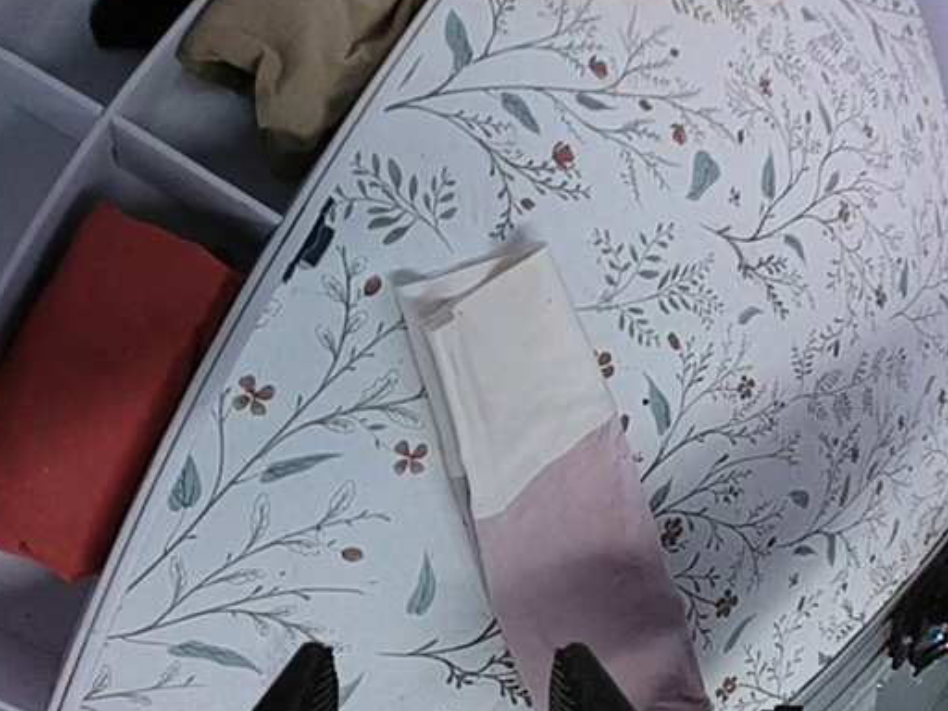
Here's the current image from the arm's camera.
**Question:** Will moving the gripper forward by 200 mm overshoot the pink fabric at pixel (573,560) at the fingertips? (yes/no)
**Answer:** yes

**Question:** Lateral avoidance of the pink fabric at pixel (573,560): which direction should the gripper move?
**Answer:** left

